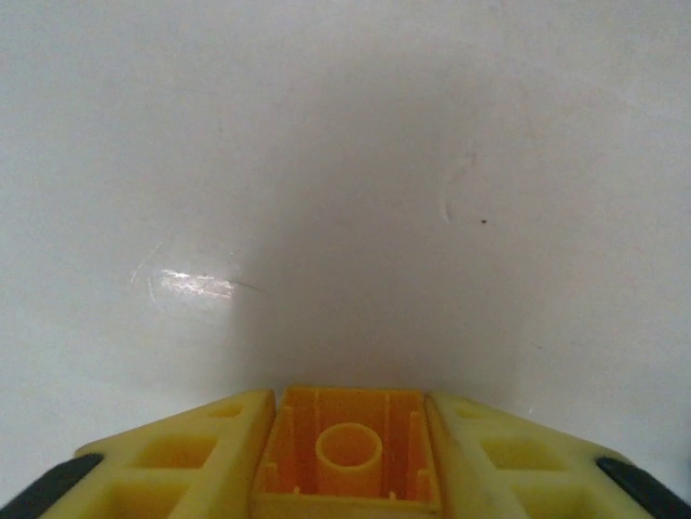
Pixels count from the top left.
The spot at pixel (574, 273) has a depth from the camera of 9 centimeters.
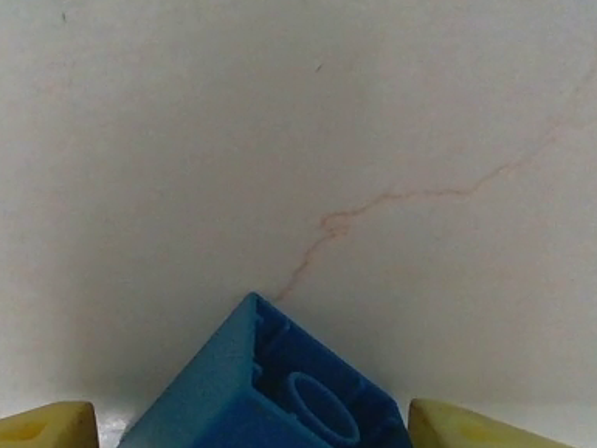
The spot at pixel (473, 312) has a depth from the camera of 10 centimeters.
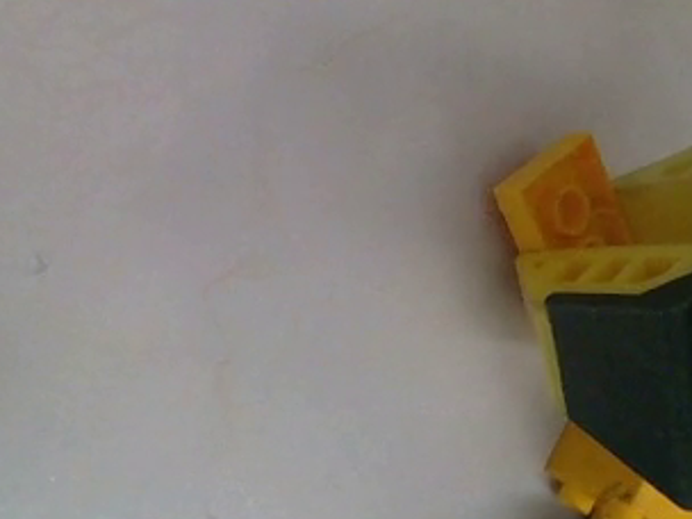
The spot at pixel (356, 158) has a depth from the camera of 23 centimeters.
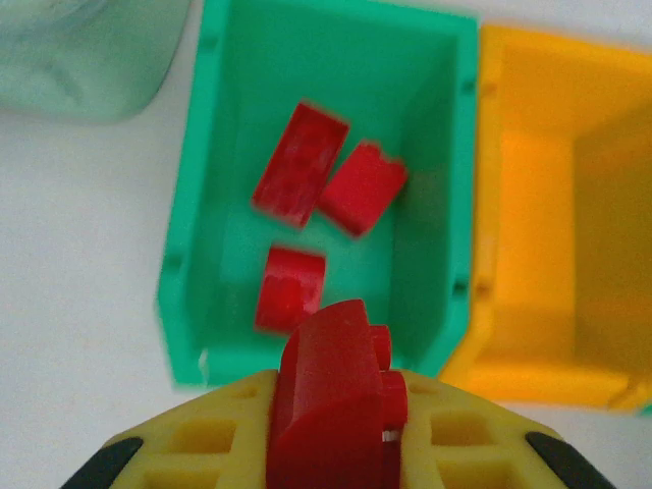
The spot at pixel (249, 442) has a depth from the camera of 6 centimeters.
